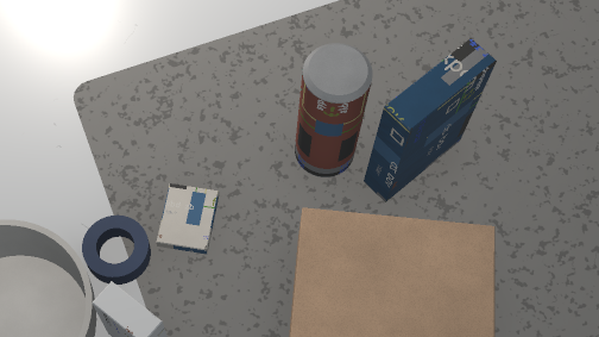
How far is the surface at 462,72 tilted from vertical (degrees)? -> 90 degrees.
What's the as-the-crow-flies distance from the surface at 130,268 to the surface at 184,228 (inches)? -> 2 in.
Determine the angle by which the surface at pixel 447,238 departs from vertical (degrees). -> 90 degrees.
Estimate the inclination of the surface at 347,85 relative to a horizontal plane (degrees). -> 0 degrees.
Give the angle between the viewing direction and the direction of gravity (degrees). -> 27 degrees.
